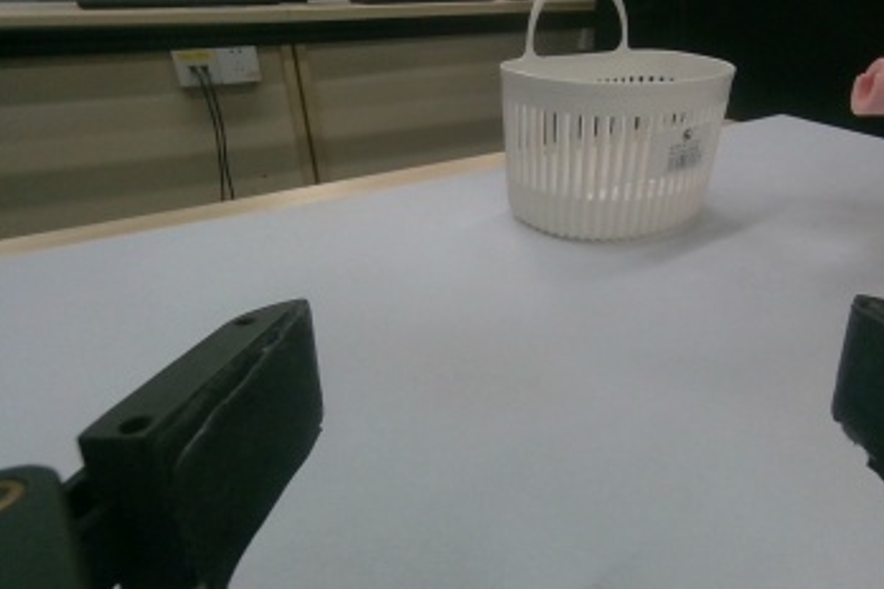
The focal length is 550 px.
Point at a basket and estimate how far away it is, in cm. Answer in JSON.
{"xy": [613, 112], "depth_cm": 30.9}
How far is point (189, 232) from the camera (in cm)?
36.5
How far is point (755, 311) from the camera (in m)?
0.290
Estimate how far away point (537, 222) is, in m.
0.367
